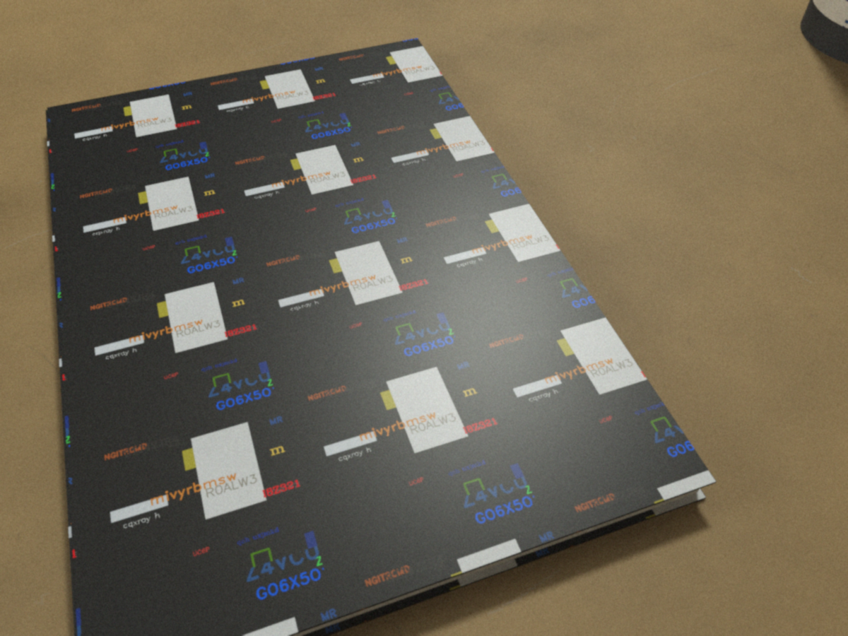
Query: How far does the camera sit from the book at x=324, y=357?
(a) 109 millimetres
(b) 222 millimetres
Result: b
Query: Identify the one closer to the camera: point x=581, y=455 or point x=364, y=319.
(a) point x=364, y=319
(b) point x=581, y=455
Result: b
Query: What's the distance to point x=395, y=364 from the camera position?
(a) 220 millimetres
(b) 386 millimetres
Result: a
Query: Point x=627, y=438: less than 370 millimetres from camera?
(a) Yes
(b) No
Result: a
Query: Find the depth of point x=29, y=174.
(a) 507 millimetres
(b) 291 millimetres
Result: b
